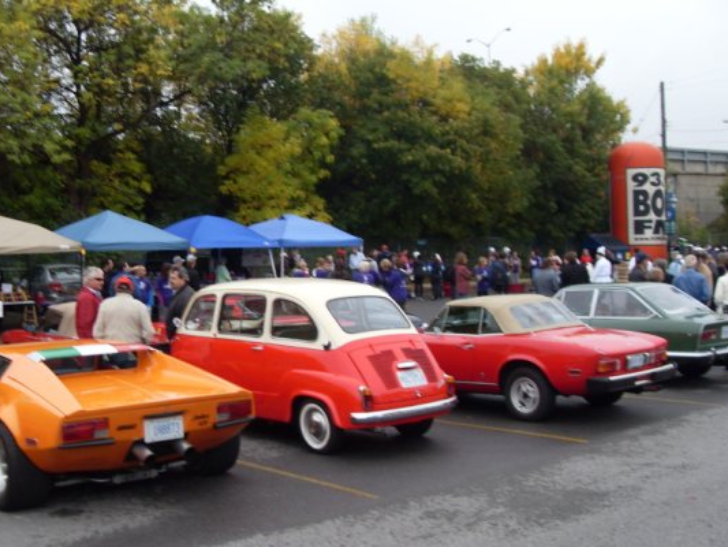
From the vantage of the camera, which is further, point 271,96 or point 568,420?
point 271,96

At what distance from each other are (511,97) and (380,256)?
19.0 metres

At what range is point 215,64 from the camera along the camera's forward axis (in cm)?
2646

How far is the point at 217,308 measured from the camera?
370 inches

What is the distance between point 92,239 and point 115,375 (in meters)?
9.48

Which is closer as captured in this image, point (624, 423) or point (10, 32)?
point (624, 423)

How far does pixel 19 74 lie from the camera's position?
73.0 ft

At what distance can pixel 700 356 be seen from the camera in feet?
37.6

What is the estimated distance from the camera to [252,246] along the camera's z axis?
61.4 feet

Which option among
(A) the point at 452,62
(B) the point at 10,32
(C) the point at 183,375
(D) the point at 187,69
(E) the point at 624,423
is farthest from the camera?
(A) the point at 452,62

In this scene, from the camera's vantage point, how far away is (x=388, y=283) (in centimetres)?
1645

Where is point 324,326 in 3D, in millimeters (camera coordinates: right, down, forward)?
(-389, 516, 8369)

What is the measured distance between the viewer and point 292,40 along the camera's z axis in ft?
98.8

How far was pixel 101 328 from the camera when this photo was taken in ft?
30.6

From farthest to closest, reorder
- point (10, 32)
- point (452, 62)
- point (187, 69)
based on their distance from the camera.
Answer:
1. point (452, 62)
2. point (187, 69)
3. point (10, 32)

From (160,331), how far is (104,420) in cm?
557

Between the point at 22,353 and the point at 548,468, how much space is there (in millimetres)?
4654

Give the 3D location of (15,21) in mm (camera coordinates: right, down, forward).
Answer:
(-9418, -6814, 22909)

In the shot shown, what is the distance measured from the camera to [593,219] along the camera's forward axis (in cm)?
4412

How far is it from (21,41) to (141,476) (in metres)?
18.7

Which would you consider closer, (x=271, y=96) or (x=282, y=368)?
(x=282, y=368)

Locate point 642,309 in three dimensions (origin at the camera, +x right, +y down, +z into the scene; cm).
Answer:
(390, 51, 1203)

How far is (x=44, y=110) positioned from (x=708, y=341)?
18051mm
